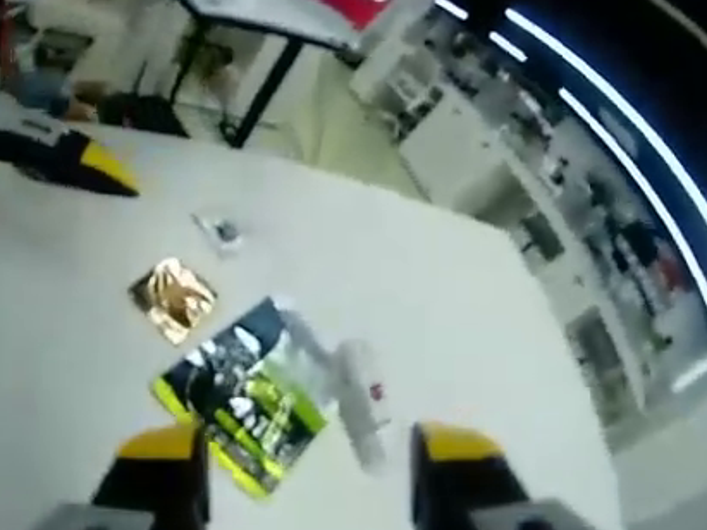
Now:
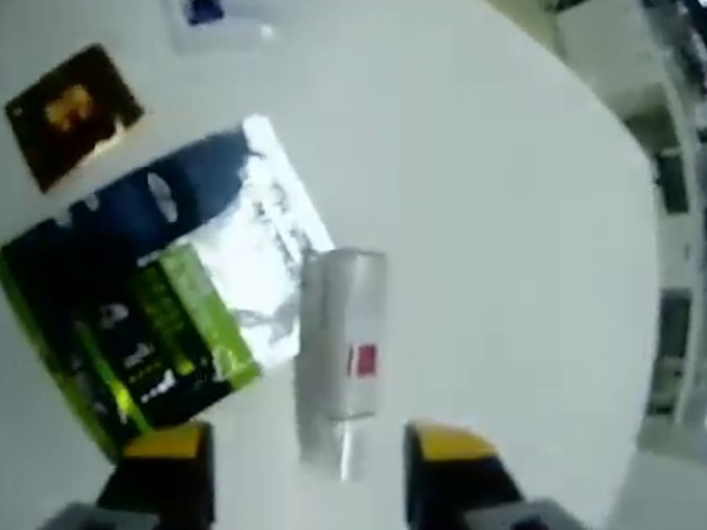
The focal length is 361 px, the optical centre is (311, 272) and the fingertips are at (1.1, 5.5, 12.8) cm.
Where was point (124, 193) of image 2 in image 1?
[225, 339]
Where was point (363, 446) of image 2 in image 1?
[389, 445]
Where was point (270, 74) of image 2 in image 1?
[275, 267]
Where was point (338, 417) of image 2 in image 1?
[375, 426]
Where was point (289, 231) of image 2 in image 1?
[314, 347]
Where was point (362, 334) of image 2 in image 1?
[370, 380]
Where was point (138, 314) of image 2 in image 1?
[255, 402]
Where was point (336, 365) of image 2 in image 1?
[361, 400]
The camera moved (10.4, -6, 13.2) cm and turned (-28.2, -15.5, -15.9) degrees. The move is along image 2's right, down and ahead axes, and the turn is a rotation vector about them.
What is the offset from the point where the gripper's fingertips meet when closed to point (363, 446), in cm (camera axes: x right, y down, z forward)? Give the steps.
Same point in image 1: (389, 445)
Lens distortion: too large to triangulate
Depth by eye ≈ 17.1 cm
Right of the camera ≈ 2.7 cm
Down from the camera ≈ 9.1 cm
Offset = (right, down, depth) - fingertips = (2.7, 9.1, 17.1) - (1.1, 5.5, 12.8) = (1.6, 3.6, 4.3) cm
Between the fingers? no
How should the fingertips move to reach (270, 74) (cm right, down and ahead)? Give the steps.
Same point in image 1: (275, 267)
Lens distortion: large, but it has little effect on this depth
Corrected for the turn = (275, 267) rotated by (28.2, 15.5, 15.9) degrees = (407, 75)
Disparity in x = 407 - 270 = 137 px
Pixels from centre = 407 - 311 = 96 px
Depth = (focal length * move right - pixels from centre * move ahead) / disparity = (361 * 10.4 - 96 * 13.2) / 137 = (3754.4 - 1267.2) / 137 = 2487.2 / 137 = 18.2 cm
Right of the camera ≈ -2.3 cm
Down from the camera ≈ -11.2 cm
Offset = (right, down, depth) - fingertips = (-2.3, -11.2, 18.2) - (1.1, 5.5, 12.8) = (-3.4, -16.7, 5.4) cm
Between the fingers? no
